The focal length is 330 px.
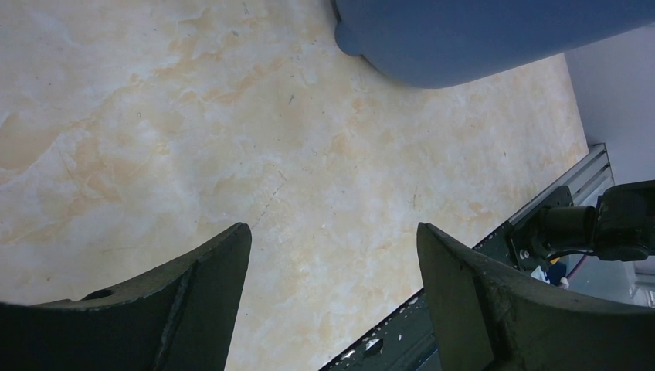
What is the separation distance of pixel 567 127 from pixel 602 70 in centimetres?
15.1

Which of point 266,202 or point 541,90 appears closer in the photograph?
point 266,202

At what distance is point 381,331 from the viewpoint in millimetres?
327

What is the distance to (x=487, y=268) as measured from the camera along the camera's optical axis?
0.091 metres

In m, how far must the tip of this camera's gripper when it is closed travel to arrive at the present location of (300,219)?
0.145

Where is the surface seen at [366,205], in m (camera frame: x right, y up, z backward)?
(0.033, -0.020, -0.331)

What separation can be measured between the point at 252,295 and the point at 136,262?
87 millimetres

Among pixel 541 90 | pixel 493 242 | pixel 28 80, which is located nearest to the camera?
pixel 28 80

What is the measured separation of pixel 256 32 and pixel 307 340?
0.267 m

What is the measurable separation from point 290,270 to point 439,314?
183 mm

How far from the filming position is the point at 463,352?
9.5cm

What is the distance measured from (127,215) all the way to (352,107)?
216 mm

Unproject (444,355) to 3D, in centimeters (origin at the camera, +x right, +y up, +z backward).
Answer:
(3.7, -5.7, -11.1)

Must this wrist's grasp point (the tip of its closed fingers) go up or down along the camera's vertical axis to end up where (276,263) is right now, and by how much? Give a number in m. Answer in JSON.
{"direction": "down", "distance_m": 0.045}

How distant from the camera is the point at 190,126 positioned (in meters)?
0.247

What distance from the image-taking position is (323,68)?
12.47 inches

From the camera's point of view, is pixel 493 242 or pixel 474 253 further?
pixel 493 242

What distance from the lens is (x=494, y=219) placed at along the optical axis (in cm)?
44.8

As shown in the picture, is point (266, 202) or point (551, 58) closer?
point (266, 202)

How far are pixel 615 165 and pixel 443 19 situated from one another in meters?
0.655

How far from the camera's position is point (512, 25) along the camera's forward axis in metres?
0.227

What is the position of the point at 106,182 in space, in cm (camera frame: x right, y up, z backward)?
(-14.8, 0.2, -21.6)

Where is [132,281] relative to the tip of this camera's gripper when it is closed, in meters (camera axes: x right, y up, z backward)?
(-0.049, -0.004, 0.068)

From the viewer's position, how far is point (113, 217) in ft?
0.711

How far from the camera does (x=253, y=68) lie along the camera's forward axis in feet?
0.914

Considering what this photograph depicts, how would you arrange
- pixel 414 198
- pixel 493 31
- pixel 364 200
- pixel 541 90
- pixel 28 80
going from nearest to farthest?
pixel 28 80
pixel 493 31
pixel 364 200
pixel 414 198
pixel 541 90

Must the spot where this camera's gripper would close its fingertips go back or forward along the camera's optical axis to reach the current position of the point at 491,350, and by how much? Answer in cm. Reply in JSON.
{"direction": "back", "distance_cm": 7.2}
